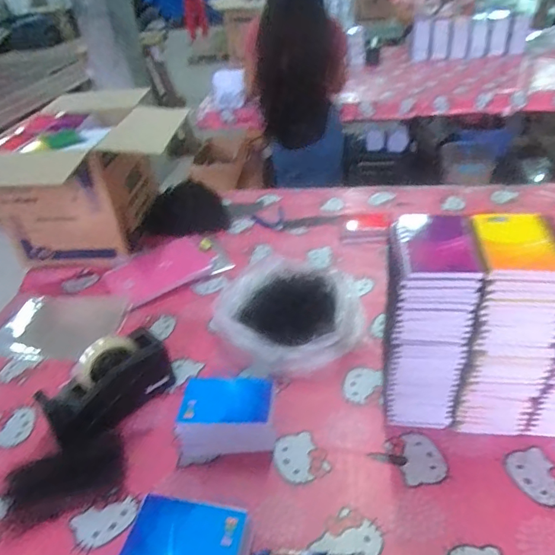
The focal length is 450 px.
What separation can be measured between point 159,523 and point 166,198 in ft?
2.988

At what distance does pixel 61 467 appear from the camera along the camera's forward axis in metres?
0.660

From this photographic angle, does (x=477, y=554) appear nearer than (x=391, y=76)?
Yes

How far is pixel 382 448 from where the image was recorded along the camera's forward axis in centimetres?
65.3

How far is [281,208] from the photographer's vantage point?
129.3 cm

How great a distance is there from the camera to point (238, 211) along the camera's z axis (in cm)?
127.2

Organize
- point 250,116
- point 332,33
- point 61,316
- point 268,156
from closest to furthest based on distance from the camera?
point 61,316, point 332,33, point 250,116, point 268,156

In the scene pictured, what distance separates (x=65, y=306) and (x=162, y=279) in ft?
0.695

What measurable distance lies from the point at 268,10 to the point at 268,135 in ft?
1.665

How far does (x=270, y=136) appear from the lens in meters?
2.133

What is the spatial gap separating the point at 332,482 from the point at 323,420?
0.103 meters

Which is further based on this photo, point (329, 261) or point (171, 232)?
point (171, 232)

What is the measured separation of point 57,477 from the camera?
653mm

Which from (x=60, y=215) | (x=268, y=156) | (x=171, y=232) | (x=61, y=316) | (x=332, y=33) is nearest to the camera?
(x=61, y=316)

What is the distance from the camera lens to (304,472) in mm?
637

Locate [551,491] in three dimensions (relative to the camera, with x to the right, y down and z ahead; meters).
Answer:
(0.354, 0.276, 0.584)

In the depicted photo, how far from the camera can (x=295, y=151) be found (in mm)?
2134

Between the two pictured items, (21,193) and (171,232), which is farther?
(171,232)

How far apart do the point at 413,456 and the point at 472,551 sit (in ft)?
0.430

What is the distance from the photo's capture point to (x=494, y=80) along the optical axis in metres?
2.362

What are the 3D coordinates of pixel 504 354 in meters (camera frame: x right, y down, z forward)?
(0.281, 0.095, 0.559)

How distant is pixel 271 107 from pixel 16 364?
160.0 centimetres

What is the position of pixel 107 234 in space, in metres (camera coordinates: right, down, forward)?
(-0.430, -0.109, 1.147)
